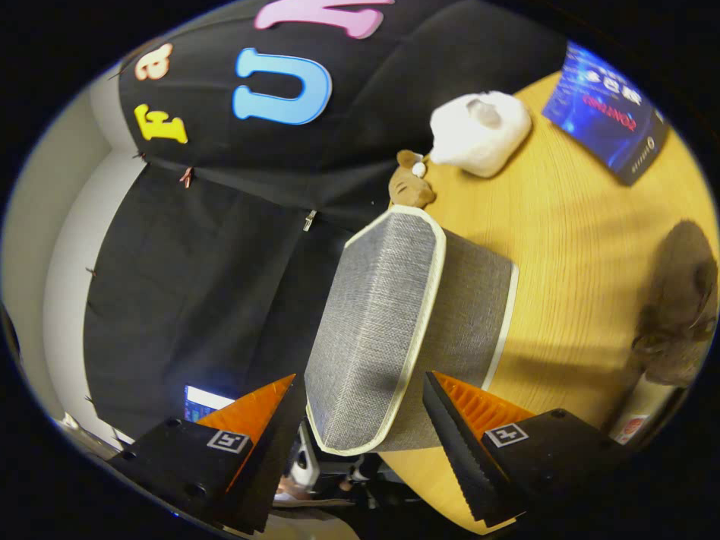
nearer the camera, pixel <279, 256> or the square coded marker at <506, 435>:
the square coded marker at <506, 435>
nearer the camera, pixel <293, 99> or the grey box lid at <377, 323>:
the grey box lid at <377, 323>
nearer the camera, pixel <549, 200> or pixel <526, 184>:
pixel <549, 200>
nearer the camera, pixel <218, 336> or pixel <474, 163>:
pixel <474, 163>
